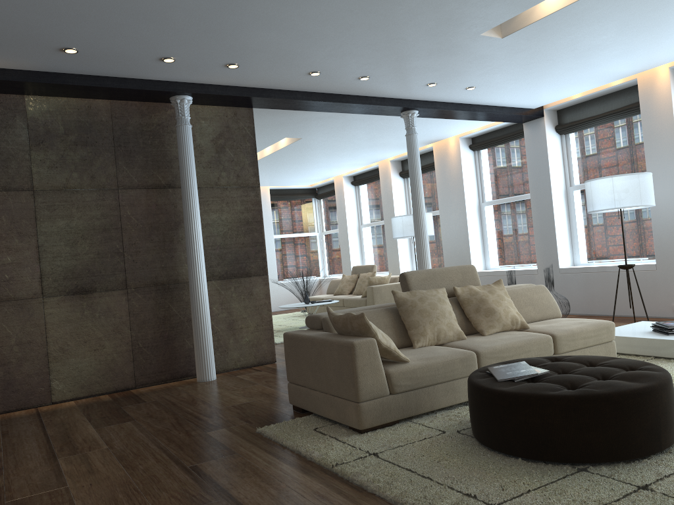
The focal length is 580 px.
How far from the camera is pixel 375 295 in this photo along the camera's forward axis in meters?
10.1

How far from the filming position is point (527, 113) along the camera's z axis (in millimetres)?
8323

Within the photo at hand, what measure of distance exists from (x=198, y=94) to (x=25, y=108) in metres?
1.59

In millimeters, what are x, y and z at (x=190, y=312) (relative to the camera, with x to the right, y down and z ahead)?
(-1538, 626, 6131)

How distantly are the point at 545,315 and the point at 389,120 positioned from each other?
13.5ft

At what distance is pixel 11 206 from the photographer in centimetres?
535

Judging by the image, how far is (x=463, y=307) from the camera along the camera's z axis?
4.73 meters

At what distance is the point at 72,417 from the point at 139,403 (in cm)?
55

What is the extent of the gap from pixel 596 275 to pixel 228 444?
6080 mm

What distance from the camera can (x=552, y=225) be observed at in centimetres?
852

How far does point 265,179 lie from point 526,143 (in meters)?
5.96

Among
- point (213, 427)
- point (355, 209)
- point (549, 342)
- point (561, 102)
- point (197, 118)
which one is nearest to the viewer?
point (213, 427)

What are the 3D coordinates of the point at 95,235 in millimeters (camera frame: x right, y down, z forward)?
(-2362, -164, 5700)

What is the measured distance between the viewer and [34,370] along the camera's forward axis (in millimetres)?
5367

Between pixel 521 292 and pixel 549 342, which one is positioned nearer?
pixel 549 342

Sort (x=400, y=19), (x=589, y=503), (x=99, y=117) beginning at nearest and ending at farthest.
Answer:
(x=589, y=503), (x=400, y=19), (x=99, y=117)

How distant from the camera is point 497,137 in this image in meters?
9.63

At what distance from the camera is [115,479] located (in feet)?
10.5

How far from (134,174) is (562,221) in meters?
5.98

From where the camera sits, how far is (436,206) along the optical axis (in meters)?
11.3

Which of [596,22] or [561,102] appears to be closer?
[596,22]

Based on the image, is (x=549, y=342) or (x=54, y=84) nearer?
(x=549, y=342)

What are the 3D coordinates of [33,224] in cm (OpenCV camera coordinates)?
(-282, -26, 543)
